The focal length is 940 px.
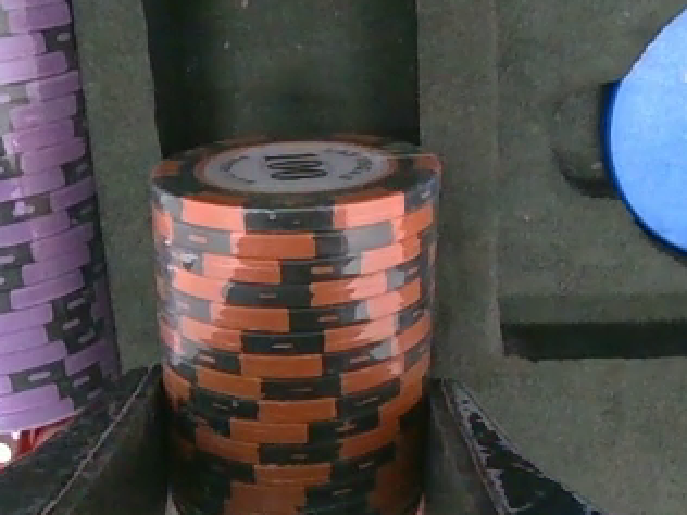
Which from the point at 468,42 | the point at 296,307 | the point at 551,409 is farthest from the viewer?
the point at 551,409

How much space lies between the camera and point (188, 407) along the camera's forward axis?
5.03 inches

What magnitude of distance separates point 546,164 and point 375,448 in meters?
0.058

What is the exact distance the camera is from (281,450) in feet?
0.406

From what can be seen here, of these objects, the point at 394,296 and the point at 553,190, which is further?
the point at 553,190

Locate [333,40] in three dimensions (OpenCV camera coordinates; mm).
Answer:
(-2, -36, 156)

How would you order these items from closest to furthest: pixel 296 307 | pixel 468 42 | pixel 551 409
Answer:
pixel 296 307
pixel 468 42
pixel 551 409

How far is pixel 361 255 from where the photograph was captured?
0.116m

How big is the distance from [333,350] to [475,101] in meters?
0.046

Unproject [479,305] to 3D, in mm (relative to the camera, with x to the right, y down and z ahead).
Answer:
(22, 8, 152)

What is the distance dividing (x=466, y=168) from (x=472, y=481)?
6.0 centimetres

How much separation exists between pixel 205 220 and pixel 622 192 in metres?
0.080

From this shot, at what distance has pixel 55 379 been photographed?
148mm

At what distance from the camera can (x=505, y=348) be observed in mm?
158

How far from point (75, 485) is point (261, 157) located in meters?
0.055

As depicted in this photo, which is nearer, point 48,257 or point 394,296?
point 394,296

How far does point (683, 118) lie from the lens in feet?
0.514

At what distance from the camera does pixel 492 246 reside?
14.9 centimetres

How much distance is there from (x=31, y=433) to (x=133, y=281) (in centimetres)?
4.0

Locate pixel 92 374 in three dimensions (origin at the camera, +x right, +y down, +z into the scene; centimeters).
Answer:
(-4.1, 1.9, 15.3)

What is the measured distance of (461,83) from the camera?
14.0 centimetres

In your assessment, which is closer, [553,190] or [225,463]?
[225,463]

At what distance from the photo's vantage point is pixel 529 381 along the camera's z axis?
157 millimetres
